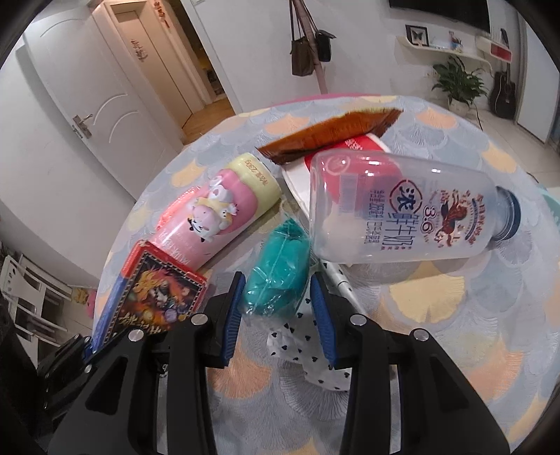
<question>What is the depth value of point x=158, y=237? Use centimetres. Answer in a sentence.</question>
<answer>The distance between the lens and point x=158, y=237 is 15.0cm.</answer>
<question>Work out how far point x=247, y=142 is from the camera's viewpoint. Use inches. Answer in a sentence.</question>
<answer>From the lens, point x=247, y=142 is about 10.2in away.</answer>
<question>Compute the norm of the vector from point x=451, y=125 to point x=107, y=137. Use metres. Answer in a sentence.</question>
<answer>The 3D distance between point x=451, y=125 and point x=107, y=137 comes to 1.696m.</answer>
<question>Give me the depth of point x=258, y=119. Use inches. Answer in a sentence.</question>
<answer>Looking through the camera, point x=258, y=119 is about 11.2in away.</answer>
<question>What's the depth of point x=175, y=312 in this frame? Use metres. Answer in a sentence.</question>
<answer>Seen from the camera, point x=175, y=312 lies at a depth of 0.129m.</answer>
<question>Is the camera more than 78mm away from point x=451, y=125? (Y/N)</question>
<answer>Y</answer>
